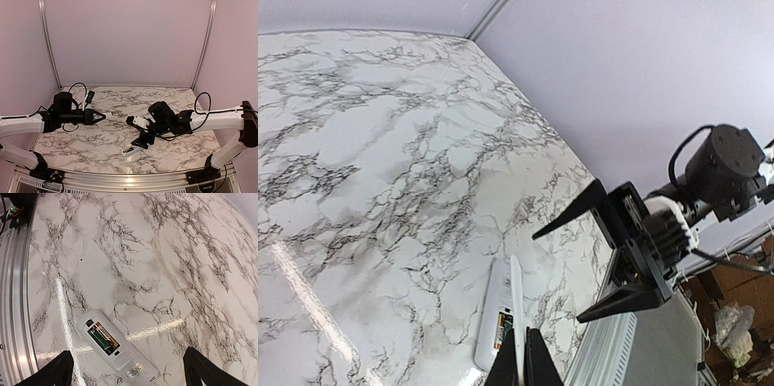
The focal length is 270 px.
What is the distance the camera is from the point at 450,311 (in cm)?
27.5

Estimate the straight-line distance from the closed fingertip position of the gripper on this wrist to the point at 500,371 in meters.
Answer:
0.030

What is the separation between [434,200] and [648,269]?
266 millimetres

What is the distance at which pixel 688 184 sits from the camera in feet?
0.772

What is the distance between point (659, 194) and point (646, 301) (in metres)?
0.109

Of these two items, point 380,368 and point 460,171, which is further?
point 460,171

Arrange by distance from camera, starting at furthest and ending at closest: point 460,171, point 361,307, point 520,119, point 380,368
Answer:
point 520,119 → point 460,171 → point 361,307 → point 380,368

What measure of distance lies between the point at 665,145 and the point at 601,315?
1.926ft

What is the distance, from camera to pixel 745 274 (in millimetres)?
1586

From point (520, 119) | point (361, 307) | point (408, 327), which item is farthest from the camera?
point (520, 119)

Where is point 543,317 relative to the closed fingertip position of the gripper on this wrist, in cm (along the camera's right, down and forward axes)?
(3.1, 11.3, 26.2)

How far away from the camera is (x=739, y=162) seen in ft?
0.596

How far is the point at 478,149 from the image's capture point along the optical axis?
0.462 m

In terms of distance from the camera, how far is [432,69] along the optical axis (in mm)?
505

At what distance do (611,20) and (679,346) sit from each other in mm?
902

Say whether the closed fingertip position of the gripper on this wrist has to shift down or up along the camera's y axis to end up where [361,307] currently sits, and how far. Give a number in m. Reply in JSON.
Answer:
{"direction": "down", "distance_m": 0.050}

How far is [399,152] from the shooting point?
344 millimetres

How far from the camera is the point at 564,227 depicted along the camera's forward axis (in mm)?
509

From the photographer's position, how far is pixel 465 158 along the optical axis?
1.409 ft

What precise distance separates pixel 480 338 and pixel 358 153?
26.7 centimetres

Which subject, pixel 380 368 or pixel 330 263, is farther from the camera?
pixel 330 263

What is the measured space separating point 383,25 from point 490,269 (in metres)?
0.577

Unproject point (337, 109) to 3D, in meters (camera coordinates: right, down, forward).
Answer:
(-0.254, -0.124, 0.304)

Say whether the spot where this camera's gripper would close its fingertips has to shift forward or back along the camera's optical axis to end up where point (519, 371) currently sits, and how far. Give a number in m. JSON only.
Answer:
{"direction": "back", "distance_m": 0.025}

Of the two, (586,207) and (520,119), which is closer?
(586,207)

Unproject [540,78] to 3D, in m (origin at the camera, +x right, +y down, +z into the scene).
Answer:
(0.057, -0.350, 0.738)

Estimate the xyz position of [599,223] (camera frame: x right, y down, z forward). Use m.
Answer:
(0.084, 0.026, 0.281)
